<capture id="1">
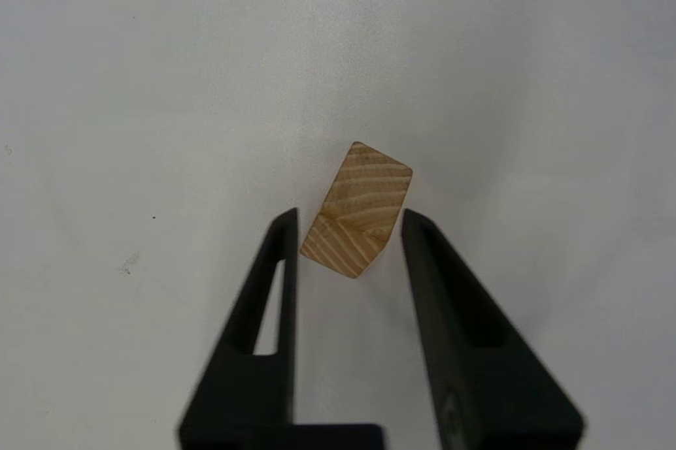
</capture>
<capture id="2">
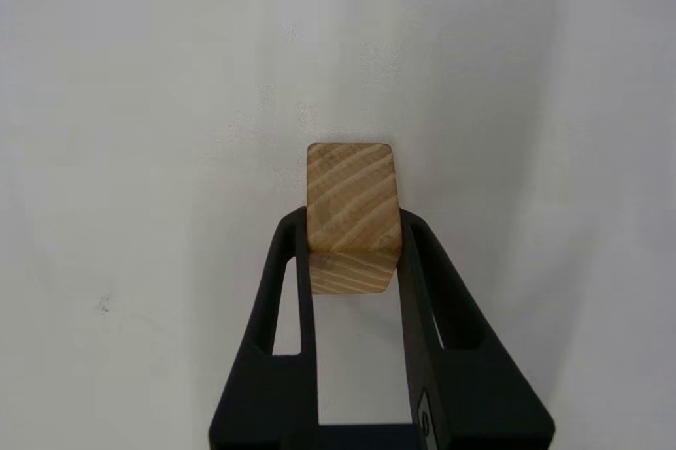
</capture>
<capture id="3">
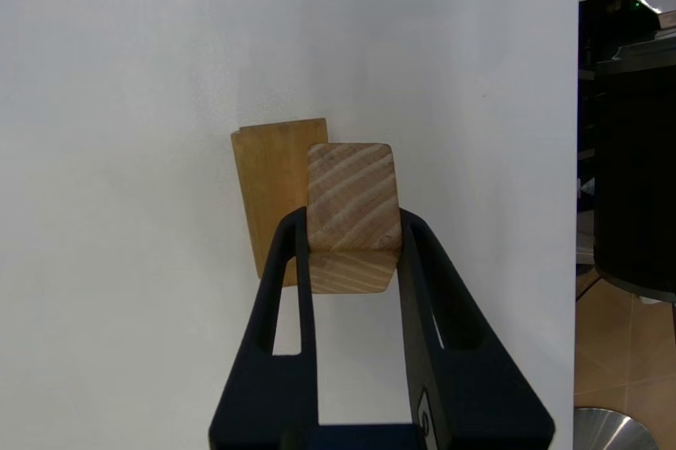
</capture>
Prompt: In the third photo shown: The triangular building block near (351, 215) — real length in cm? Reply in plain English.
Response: I'd put the triangular building block near (351, 215) at 4.6 cm.

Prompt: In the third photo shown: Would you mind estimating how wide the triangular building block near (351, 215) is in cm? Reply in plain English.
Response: Approximately 2.5 cm.

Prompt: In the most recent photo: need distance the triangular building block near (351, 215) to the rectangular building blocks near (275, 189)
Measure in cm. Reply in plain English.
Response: 5.3 cm

